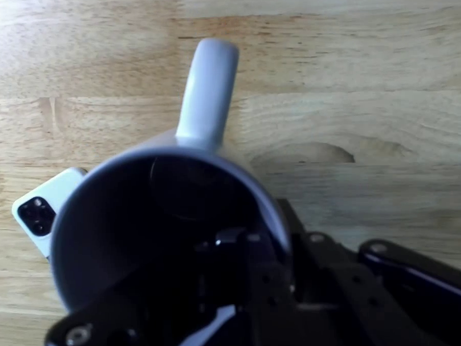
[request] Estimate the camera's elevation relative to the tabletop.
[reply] 0.273 meters
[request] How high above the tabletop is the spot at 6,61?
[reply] 0.000 meters
